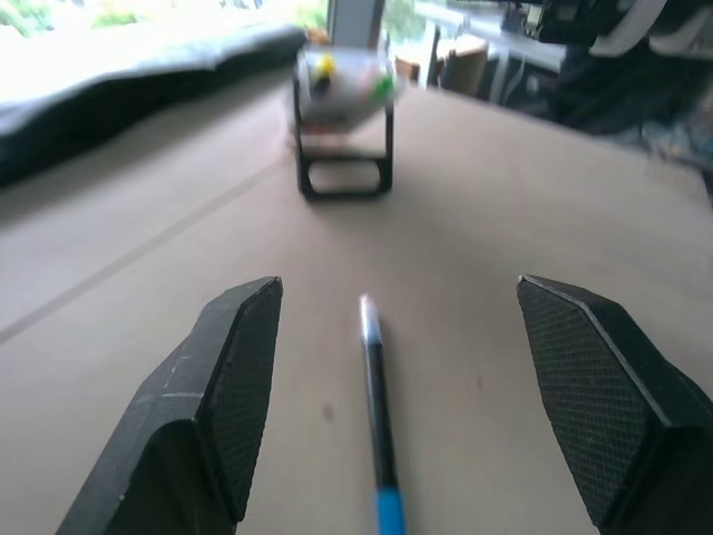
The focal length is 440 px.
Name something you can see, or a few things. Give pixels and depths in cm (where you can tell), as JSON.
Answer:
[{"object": "blue cap", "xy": [377, 417], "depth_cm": 20.1}, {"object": "black frame stand", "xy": [342, 133]}]

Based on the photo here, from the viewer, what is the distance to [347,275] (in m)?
0.281

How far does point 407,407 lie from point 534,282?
0.130 metres

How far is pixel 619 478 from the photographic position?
64mm

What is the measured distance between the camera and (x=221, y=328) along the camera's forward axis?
0.238ft

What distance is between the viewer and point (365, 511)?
0.561 feet

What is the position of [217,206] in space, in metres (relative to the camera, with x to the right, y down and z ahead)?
(-0.101, -0.047, 0.321)

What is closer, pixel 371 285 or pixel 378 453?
pixel 378 453

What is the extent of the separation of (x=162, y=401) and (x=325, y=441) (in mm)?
144

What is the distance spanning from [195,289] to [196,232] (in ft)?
0.184

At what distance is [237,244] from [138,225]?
6.7 centimetres

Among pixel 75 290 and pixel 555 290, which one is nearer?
pixel 555 290

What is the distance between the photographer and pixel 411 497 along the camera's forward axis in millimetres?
177

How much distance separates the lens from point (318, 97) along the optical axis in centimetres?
28.7

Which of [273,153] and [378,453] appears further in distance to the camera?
[273,153]

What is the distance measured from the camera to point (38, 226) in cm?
27.4

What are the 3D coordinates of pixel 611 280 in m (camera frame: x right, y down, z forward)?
(0.181, 0.007, 0.313)

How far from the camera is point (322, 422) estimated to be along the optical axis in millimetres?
199
